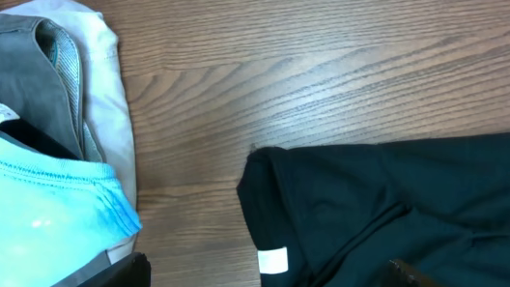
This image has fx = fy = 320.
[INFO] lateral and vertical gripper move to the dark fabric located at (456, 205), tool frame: right by 20.9 centimeters and down by 12.5 centimeters
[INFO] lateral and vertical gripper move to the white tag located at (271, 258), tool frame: right by 0.5 centimeters and down by 17.5 centimeters
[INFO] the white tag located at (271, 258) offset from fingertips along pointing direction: 18.8 centimeters
